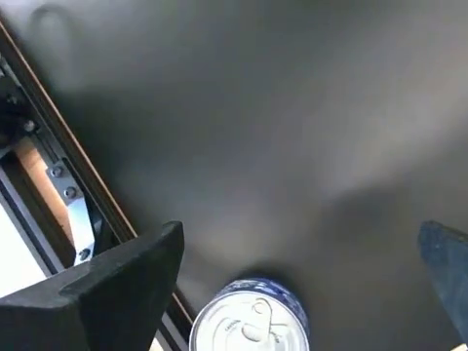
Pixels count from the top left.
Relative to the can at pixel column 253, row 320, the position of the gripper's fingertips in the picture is higher.
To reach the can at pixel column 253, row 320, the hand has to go left.
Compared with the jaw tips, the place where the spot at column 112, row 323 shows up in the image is lower.
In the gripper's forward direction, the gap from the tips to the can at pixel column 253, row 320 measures 85 millimeters.
